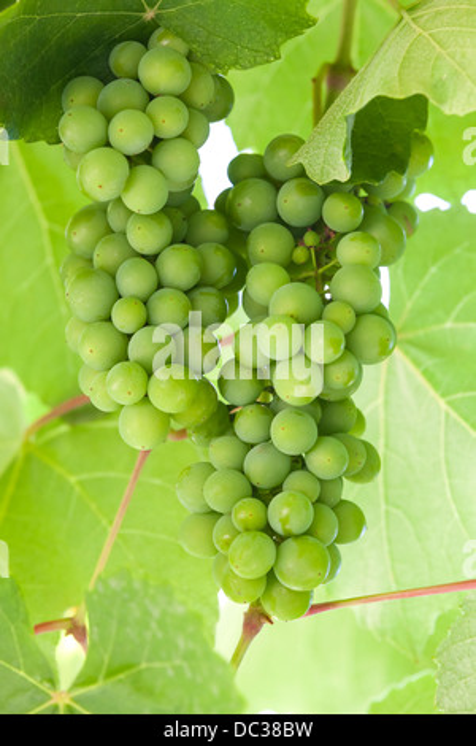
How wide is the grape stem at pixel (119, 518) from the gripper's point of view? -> 0.002 m
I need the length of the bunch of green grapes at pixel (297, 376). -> 0.134 m
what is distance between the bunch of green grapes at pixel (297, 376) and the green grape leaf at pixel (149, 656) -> 0.102 m
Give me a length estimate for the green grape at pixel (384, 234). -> 0.018 m
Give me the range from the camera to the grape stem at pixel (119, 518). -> 0.463 m
